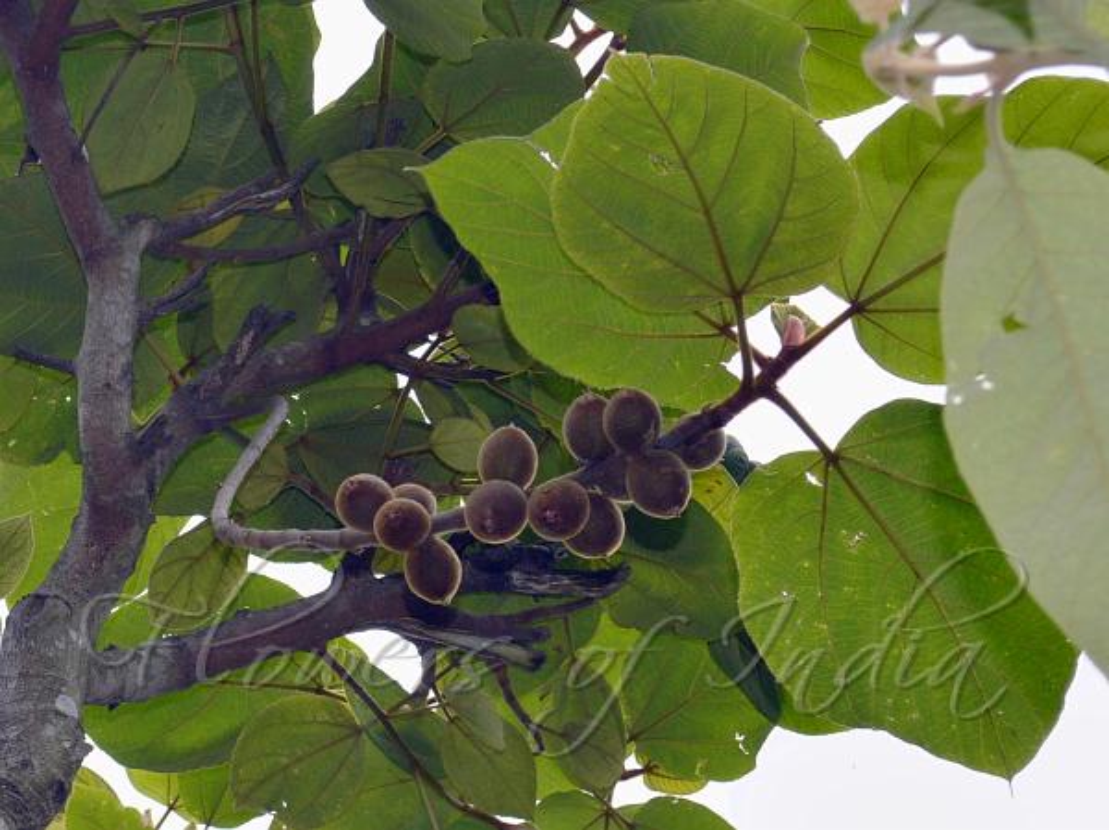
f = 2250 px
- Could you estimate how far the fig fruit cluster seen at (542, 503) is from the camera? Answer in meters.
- Around 1.01 m.
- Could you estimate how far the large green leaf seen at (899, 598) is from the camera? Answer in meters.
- Around 1.10 m.
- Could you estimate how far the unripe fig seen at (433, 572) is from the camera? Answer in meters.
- Around 1.04 m.
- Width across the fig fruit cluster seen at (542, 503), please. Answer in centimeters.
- Around 6 cm.
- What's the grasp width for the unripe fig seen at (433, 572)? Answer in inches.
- Around 1 in.
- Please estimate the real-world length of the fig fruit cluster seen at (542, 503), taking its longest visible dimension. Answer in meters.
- Around 0.18 m.
